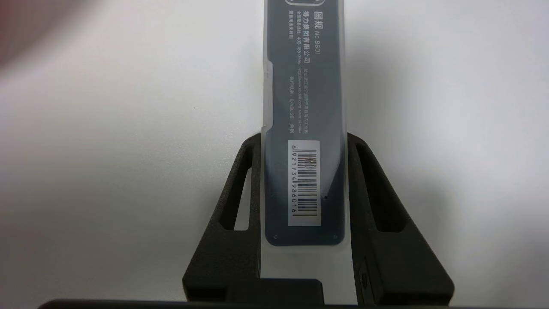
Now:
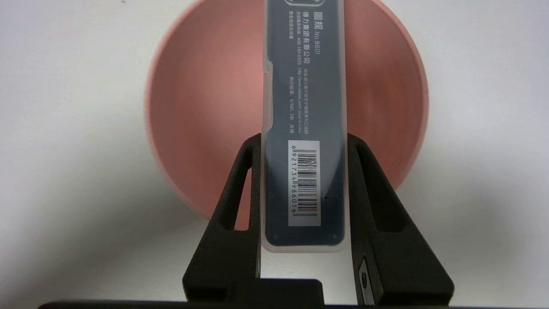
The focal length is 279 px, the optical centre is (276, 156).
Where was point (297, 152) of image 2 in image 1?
moved
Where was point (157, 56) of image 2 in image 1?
out of view
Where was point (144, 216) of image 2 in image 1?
out of view
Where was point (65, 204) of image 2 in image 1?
out of view
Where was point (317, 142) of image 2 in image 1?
moved
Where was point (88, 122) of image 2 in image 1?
out of view
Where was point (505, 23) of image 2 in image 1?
out of view
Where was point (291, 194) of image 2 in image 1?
moved
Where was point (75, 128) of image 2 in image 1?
out of view
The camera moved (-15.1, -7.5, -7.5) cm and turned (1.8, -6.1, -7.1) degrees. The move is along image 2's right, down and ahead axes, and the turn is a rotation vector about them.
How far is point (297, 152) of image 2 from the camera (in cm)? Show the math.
Same point in image 1: it moved, so can't triangulate
Depth by eye: about 10.9 cm
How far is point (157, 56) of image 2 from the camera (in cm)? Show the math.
Same point in image 1: out of view, so can't triangulate
Depth by eye: about 15.1 cm
